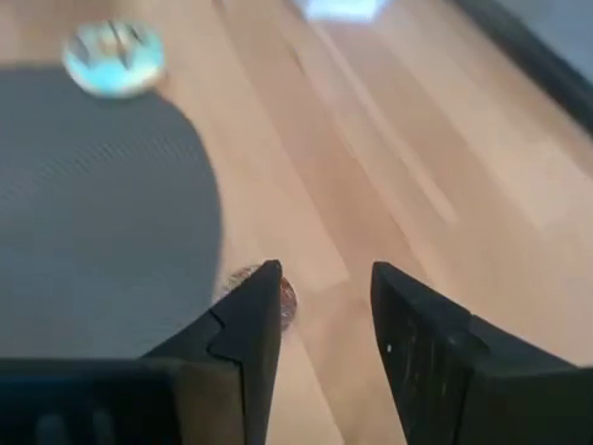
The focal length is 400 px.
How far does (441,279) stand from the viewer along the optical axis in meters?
0.267

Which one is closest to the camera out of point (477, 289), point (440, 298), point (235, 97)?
point (440, 298)

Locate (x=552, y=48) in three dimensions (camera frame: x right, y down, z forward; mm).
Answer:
(234, -158, 366)

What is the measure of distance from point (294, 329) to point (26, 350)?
0.162 m

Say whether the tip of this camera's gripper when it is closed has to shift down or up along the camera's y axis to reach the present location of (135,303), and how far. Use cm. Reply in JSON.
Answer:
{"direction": "down", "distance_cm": 3.3}

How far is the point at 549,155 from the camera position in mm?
324

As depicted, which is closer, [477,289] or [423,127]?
[477,289]

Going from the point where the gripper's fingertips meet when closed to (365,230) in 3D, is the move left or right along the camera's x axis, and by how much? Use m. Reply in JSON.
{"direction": "right", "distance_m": 0.039}

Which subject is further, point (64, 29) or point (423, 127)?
point (64, 29)

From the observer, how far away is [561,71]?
358mm

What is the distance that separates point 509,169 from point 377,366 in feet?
0.625

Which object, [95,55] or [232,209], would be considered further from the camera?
[95,55]

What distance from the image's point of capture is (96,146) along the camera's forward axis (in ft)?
1.049

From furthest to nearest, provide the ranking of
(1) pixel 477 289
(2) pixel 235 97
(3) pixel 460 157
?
(2) pixel 235 97 → (3) pixel 460 157 → (1) pixel 477 289

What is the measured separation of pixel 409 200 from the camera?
0.981ft

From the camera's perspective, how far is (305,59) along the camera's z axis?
379 millimetres

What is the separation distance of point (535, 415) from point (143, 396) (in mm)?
41

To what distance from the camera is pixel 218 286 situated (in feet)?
0.855

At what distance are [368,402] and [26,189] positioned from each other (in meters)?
0.284

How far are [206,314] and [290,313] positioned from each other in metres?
0.180

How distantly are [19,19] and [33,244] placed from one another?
282 mm

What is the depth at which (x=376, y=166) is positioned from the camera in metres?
0.315

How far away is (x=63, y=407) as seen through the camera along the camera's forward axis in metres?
0.036

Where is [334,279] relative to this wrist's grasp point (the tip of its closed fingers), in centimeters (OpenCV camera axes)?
(1.6, 1.9, 15.6)

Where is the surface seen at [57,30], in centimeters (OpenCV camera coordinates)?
(-24.1, -19.4, 39.7)

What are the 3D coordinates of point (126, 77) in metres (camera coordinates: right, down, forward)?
(-0.146, -0.124, 0.340)

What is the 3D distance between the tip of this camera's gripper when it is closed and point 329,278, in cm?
15.8
